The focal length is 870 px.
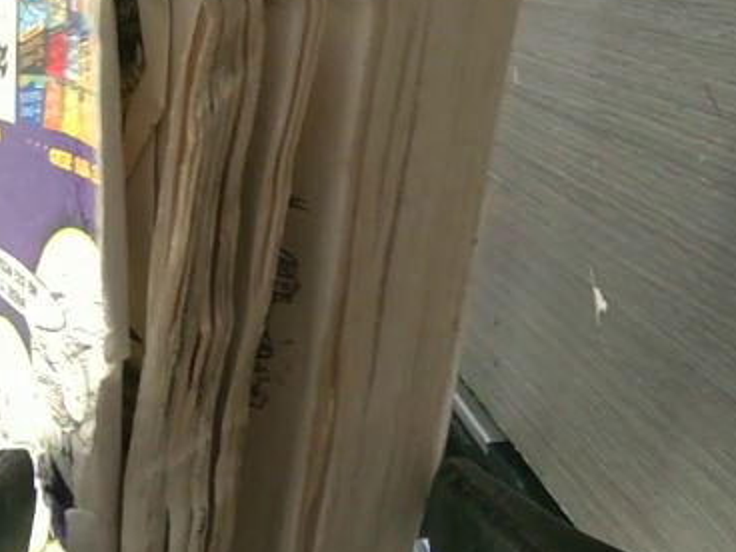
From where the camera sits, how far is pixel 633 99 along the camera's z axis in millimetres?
338

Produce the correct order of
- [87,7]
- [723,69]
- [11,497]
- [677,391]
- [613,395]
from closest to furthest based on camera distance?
1. [87,7]
2. [11,497]
3. [723,69]
4. [677,391]
5. [613,395]

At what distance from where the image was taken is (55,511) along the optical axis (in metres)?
0.13

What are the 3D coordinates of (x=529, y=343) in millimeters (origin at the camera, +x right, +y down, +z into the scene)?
(74, 33, 424)

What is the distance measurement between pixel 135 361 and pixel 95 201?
0.068ft

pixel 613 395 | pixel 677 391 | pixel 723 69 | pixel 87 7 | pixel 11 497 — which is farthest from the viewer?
pixel 613 395

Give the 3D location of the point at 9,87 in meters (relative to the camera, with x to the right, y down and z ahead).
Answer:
(-0.058, -0.030, 0.135)

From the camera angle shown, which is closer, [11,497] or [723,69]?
[11,497]

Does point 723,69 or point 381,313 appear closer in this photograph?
point 381,313

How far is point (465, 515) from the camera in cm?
12.4

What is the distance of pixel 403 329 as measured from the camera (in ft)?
0.39

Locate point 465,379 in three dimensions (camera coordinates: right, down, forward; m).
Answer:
(0.054, 0.060, 0.504)

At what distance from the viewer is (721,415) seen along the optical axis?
292 mm

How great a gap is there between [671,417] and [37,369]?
24.8 cm

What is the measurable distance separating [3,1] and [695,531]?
27.4 centimetres

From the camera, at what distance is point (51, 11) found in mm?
116

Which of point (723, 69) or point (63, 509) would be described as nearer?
point (63, 509)

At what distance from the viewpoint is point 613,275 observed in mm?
353

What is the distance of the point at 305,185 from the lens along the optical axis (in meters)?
0.11

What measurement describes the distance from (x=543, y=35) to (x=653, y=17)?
0.08m

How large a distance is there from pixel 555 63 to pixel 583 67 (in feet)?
0.08

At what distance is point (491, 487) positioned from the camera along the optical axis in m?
0.12
